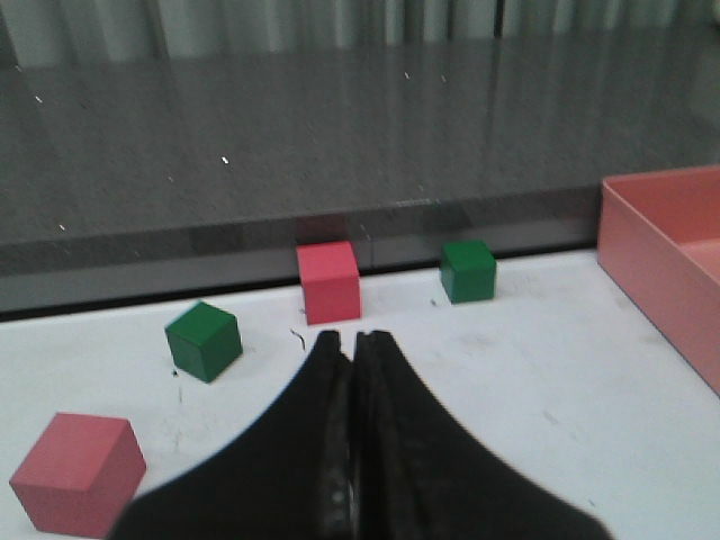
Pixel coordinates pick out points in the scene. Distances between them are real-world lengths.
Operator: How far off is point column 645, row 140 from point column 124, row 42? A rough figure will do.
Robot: 94 cm
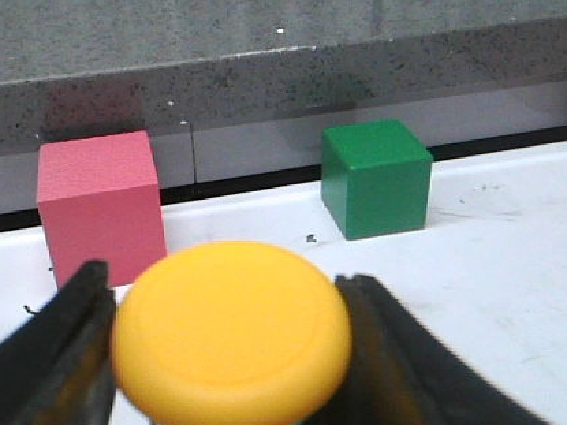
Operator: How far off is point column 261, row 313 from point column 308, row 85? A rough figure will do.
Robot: 32 cm
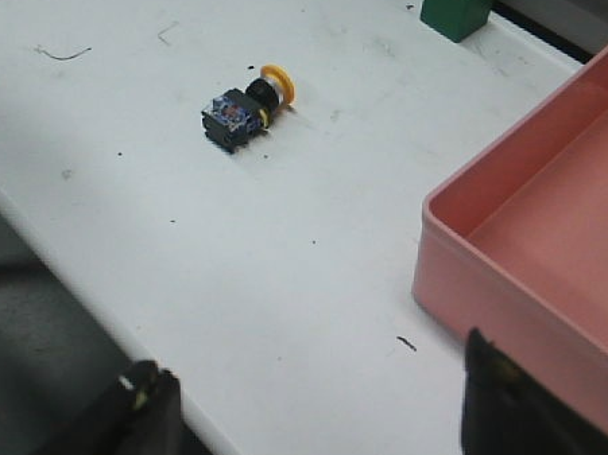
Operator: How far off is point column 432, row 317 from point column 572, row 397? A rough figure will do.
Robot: 11 cm
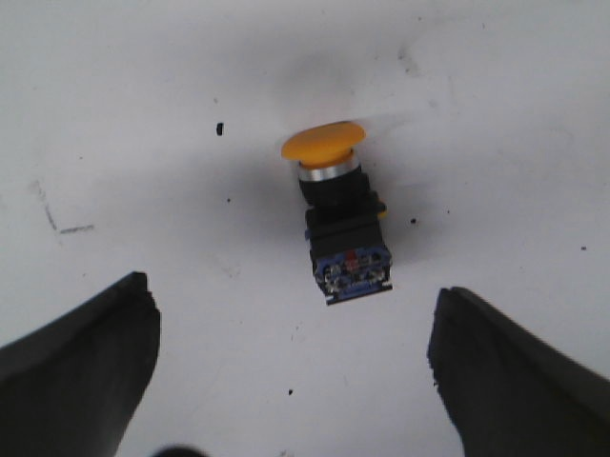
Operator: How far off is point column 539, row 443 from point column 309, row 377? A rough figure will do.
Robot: 19 cm
